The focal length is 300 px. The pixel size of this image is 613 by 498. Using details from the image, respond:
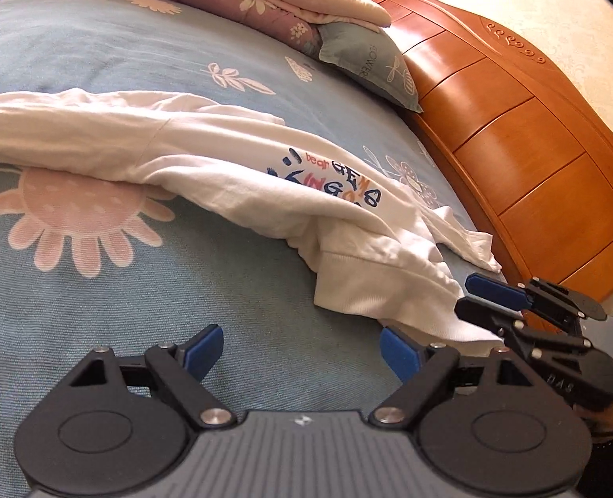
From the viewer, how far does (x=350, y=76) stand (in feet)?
2.66

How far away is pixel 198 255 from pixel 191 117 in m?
0.12

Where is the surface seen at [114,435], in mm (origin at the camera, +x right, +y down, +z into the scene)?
(-40, 38, 42)

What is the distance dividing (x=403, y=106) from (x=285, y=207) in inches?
36.92

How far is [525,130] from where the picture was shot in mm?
674

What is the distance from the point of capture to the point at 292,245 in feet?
0.80

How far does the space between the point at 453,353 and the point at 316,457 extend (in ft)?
0.23

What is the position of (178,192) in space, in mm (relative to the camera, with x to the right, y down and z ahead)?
(-89, -40, 189)

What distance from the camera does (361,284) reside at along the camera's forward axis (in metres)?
0.23

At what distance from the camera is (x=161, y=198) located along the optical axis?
0.19 metres

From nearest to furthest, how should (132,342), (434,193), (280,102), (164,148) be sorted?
(132,342) → (164,148) → (280,102) → (434,193)

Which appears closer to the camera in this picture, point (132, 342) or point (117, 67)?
point (132, 342)

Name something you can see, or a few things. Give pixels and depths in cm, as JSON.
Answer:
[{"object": "orange wooden headboard", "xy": [523, 150], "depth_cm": 67.5}, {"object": "grey-green pillow", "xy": [369, 67], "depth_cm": 76.7}, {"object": "blue flowered bedsheet", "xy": [186, 278], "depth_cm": 17.2}, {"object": "white sweatshirt", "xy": [235, 166], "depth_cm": 20.5}]

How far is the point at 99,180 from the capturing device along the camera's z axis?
0.17 metres

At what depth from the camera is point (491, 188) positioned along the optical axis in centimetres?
74.1

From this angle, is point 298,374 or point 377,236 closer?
point 298,374

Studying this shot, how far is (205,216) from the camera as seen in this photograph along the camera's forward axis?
20.9 cm

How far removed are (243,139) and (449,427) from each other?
0.815 feet
